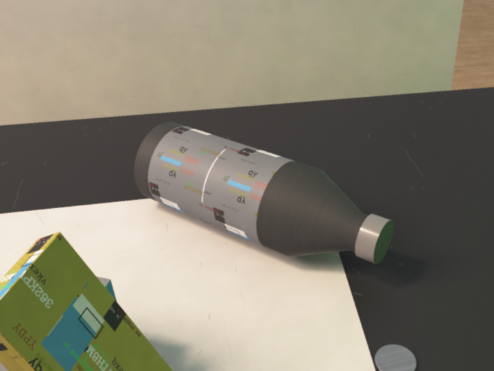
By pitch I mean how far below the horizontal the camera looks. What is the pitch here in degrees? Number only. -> 35
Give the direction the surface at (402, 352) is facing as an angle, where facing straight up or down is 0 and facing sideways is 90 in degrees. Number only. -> 0
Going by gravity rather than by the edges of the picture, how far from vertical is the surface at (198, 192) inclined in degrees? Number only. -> 19
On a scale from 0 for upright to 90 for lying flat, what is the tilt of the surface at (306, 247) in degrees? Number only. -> 16
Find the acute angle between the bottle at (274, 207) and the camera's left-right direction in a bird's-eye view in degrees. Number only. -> 36
